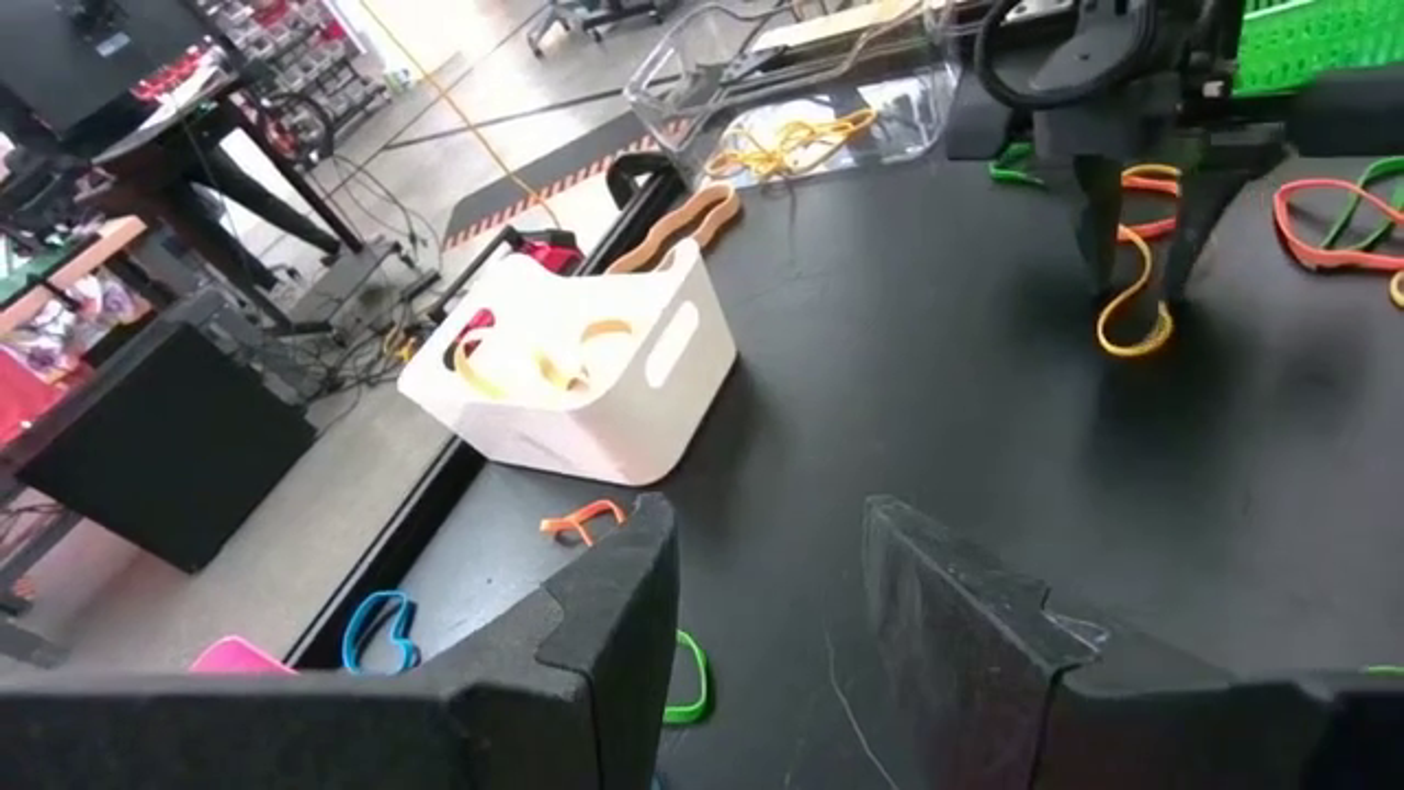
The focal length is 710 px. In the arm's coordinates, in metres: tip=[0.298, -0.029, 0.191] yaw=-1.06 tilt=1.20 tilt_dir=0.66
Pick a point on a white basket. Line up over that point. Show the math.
White basket: pixel (610, 431)
Where the gripper would land: below the image
Offset right in the image ≈ -0.126 m
Offset up in the image ≈ 0.205 m
Image right, in the arm's axes = (cos(yaw), sin(yaw)) = (cos(-1.06), sin(-1.06)) = (0.489, -0.872)
Image up, in the arm's axes = (-sin(yaw), cos(yaw)) = (0.872, 0.489)
Move = offset right × image right + offset up × image up = -0.126 × (0.489, -0.872) + 0.205 × (0.872, 0.489) = (0.117, 0.210) m
New position = tip + move = (0.298, -0.029) + (0.117, 0.210) = (0.415, 0.181) m
Length of the move = √(0.117² + 0.210²) = 0.240 m
Already lined up (within 0.02 m)? 0.240 ≥ 0.02, so no
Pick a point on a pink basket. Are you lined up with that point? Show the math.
Pink basket: pixel (231, 657)
Where the gripper would land: below the image
Offset right in the image ≈ -0.347 m
Offset up in the image ≈ 0.119 m
Image right, in the arm's axes = (cos(yaw), sin(yaw)) = (cos(-1.06), sin(-1.06)) = (0.489, -0.872)
Image up, in the arm's axes = (-sin(yaw), cos(yaw)) = (0.872, 0.489)
Move = offset right × image right + offset up × image up = -0.347 × (0.489, -0.872) + 0.119 × (0.872, 0.489) = (-0.066, 0.361) m
New position = tip + move = (0.298, -0.029) + (-0.066, 0.361) = (0.232, 0.332) m
Length of the move = √((-0.066)² + 0.361²) = 0.367 m
Lined up (within 0.02 m)? 0.367 ≥ 0.02, so no
